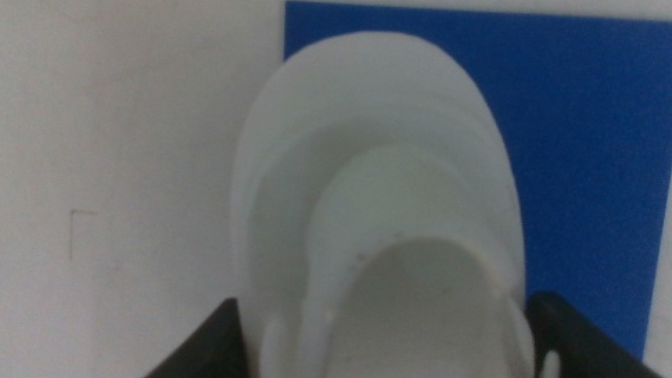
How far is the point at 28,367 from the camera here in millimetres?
197

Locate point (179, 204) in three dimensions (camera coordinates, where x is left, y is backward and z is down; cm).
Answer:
(4.4, -18.1, 0.4)

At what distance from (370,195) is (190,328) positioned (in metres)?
0.095

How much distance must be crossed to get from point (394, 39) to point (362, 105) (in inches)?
1.46

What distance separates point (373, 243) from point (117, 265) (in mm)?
106

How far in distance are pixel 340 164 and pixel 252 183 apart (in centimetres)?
2.3

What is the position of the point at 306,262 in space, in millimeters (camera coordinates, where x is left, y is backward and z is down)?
(5, -117, 14)

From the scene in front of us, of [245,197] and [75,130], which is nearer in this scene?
[245,197]

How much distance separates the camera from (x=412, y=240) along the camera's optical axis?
0.110 m

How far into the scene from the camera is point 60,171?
0.182 metres

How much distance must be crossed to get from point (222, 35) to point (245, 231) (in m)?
0.063

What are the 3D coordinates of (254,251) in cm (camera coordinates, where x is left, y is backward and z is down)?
(1.7, -13.2, 1.3)

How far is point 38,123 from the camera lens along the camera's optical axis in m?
0.179

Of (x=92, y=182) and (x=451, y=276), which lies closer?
(x=451, y=276)

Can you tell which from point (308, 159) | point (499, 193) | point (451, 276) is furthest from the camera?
point (499, 193)

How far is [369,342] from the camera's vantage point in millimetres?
100

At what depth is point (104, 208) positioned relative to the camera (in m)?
0.183

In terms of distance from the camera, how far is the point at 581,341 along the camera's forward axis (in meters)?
0.095

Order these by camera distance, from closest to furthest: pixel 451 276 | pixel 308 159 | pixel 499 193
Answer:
pixel 451 276, pixel 308 159, pixel 499 193

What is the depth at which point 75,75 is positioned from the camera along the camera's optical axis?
175 millimetres

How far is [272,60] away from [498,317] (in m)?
0.100

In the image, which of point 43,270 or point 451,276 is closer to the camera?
point 451,276

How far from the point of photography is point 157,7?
6.71 inches
